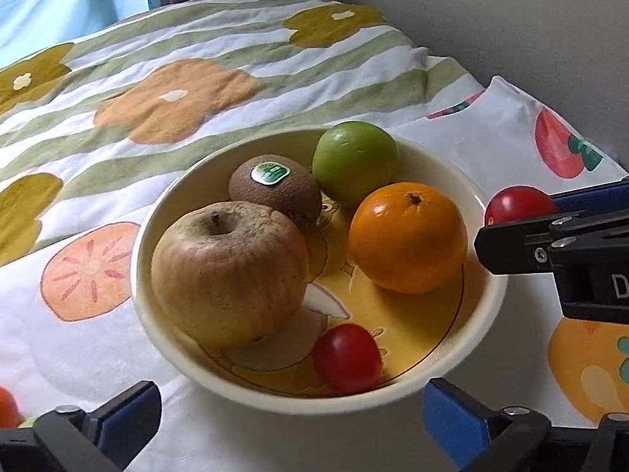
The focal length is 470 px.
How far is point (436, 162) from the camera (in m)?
0.277
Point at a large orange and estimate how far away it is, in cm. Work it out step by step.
Pixel: (406, 230)
Endpoints: (367, 196), (449, 278)
Span in pixels = sqrt((449 - 367)^2 + (278 - 196)^2) = 116 px
Physical span ≈ 5.9 cm
Depth = focal length * physical span / span in pixels = 470 * 5.9 / 116 = 23.9 cm
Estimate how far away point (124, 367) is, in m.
0.244
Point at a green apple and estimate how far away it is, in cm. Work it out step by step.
Pixel: (354, 156)
Endpoints: (319, 185), (388, 134)
Span in pixels = sqrt((388 - 319)^2 + (185 - 134)^2) = 86 px
Physical span ≈ 5.2 cm
Depth = focal length * physical span / span in pixels = 470 * 5.2 / 86 = 28.4 cm
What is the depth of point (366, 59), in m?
0.766
